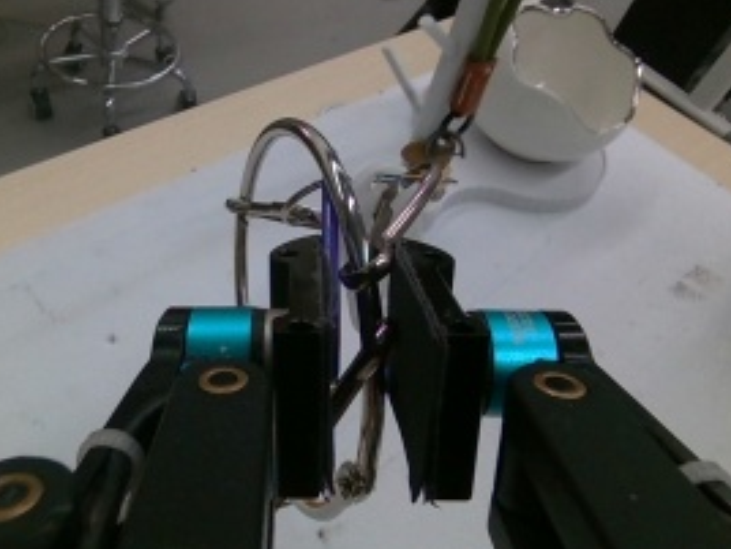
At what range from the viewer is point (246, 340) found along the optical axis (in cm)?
8.3

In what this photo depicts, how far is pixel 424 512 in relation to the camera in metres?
0.313

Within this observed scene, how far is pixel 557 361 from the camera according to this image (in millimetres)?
77

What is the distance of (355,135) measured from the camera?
0.489 metres

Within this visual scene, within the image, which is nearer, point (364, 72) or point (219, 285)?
point (219, 285)

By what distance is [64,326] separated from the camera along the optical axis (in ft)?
1.056

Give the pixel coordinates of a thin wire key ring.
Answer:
(301,217)

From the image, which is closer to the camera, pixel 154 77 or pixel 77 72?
pixel 154 77

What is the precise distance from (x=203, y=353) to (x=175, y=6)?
187.8cm

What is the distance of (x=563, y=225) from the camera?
483 millimetres

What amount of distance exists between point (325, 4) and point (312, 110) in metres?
1.552

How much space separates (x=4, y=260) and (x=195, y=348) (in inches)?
12.63

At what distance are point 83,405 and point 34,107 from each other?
1.225 metres

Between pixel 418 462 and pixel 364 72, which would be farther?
pixel 364 72

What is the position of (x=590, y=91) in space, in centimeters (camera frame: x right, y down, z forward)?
(18.5, -15.2, 50.9)

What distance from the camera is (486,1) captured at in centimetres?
31.7

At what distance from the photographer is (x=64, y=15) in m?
1.540

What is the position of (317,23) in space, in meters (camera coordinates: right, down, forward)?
(-0.150, -0.775, 1.800)
